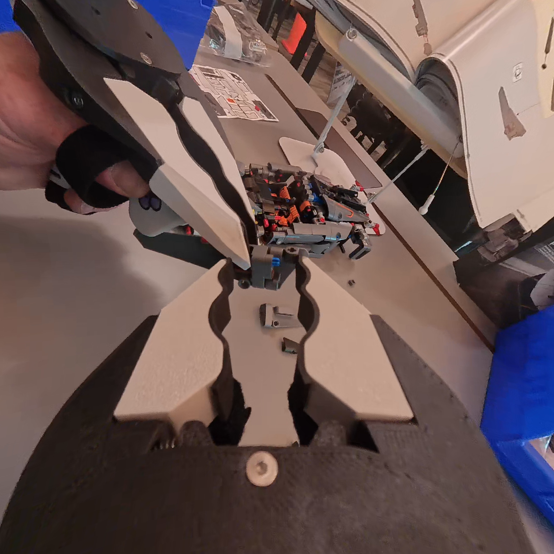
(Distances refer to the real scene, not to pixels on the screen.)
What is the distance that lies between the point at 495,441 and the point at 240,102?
2.078 ft

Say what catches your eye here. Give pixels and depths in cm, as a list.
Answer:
- car model (308, 215): 33.5 cm

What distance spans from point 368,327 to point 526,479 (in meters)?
0.37

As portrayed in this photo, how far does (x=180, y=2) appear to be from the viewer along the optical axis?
14.82 inches

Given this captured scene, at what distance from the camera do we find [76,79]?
0.330ft

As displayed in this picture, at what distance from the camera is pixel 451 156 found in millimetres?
350

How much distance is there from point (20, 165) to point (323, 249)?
0.962 feet

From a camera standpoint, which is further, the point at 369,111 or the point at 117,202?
the point at 369,111

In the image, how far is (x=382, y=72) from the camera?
34.3cm

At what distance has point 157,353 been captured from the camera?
0.07 metres

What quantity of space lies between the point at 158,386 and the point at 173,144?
4.40 inches

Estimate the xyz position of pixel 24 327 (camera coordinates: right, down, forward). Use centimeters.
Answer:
(-17.2, 3.5, 17.2)

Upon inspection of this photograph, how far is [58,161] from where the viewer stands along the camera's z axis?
12.4cm

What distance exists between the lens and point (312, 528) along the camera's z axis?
0.136 ft

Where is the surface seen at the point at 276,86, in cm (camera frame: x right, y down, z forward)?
(-0.3, -44.5, 63.9)

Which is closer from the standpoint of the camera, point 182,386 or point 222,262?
point 182,386

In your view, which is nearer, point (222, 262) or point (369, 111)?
point (222, 262)

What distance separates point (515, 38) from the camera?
0.31 metres
